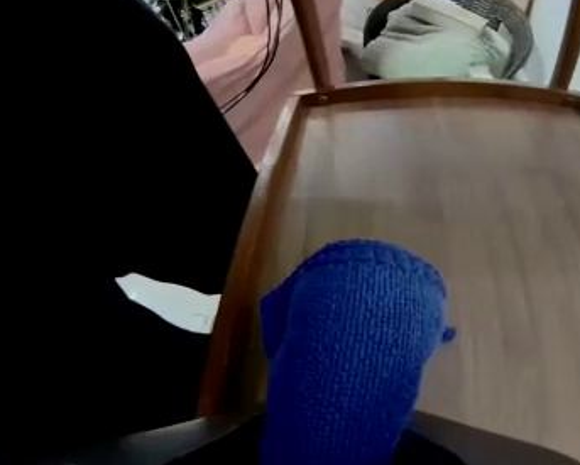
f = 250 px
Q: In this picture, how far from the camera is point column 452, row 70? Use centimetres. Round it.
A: 54 cm
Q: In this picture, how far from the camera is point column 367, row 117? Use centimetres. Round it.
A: 20 cm
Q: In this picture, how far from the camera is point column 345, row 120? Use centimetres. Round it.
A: 21 cm
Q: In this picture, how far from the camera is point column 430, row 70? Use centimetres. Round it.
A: 58 cm
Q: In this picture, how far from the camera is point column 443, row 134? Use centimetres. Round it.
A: 17 cm
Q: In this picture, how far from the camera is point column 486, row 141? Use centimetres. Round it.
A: 15 cm
